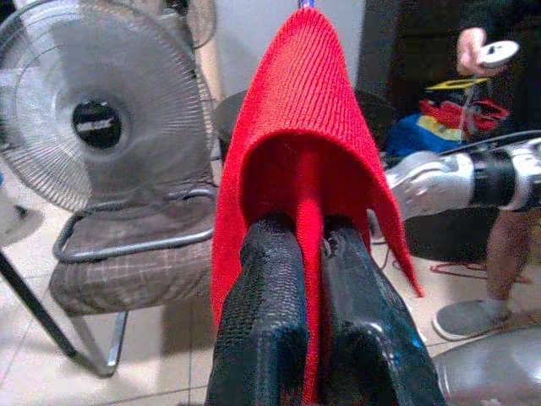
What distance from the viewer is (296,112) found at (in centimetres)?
8.3

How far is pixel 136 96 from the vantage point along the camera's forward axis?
0.73m

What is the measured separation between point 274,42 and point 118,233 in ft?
2.97

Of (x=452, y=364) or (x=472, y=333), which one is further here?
(x=472, y=333)

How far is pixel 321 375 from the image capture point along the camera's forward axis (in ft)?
0.21

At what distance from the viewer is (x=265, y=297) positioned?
6.0cm

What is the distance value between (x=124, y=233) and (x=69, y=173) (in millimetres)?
226

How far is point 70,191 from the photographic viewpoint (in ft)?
2.54

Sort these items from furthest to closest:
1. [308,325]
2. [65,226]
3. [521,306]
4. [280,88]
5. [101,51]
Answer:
[521,306] → [65,226] → [101,51] → [280,88] → [308,325]

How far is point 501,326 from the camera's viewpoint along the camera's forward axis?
1.09 meters

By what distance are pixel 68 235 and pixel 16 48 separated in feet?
1.50

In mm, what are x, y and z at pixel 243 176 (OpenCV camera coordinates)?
(-7, -7, 90)

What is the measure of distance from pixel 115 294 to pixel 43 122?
414mm

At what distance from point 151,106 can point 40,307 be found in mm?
630

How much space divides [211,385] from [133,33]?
2.512 ft

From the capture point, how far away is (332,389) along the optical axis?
0.06 m

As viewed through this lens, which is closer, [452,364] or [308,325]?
[308,325]

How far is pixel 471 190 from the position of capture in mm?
332

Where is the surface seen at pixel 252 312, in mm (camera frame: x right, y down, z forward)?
(-3, 19, 58)

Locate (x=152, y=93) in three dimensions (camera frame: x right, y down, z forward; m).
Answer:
(-0.258, -0.237, 0.734)

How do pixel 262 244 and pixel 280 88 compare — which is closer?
pixel 262 244

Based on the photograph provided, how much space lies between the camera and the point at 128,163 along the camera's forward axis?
0.78 meters

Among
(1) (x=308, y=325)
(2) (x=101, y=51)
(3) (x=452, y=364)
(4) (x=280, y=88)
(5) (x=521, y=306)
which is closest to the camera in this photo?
(1) (x=308, y=325)
